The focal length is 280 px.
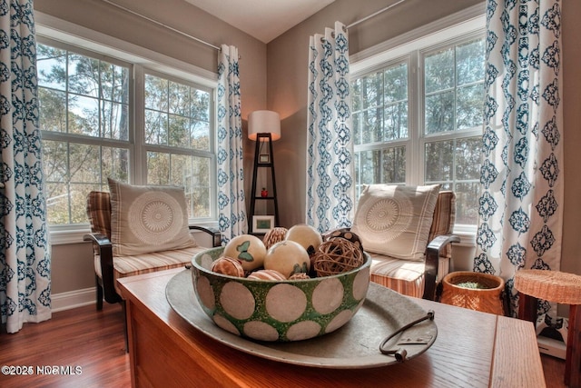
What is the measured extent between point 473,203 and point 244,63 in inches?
109

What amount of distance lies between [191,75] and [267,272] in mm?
2889

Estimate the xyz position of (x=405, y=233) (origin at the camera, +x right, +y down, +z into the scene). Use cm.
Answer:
(78, 26, 188)

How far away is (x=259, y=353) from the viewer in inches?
15.5

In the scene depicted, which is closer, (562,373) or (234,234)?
(562,373)

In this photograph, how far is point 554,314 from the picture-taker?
1.60m

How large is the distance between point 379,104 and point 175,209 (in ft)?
6.67

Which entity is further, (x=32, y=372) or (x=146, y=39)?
(x=146, y=39)

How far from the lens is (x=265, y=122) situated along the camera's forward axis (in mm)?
2912

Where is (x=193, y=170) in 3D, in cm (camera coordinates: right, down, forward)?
(-104, -25, 299)

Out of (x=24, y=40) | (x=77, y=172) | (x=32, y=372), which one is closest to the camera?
(x=32, y=372)

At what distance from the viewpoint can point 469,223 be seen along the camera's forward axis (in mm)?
2096

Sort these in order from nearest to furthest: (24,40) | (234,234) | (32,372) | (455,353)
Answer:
(455,353), (32,372), (24,40), (234,234)

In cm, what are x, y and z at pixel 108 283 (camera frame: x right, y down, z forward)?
(-106, 52, 161)

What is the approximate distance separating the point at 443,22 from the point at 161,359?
2.62 meters

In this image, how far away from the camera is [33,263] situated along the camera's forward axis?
1895 millimetres

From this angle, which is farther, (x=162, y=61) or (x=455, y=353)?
(x=162, y=61)

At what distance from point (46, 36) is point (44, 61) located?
0.18 metres

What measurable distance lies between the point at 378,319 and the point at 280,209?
111 inches

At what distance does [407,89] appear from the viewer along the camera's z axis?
94.8 inches

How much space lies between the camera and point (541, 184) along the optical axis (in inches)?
62.7

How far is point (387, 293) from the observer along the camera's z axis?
636mm

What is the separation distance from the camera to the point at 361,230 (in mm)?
2053
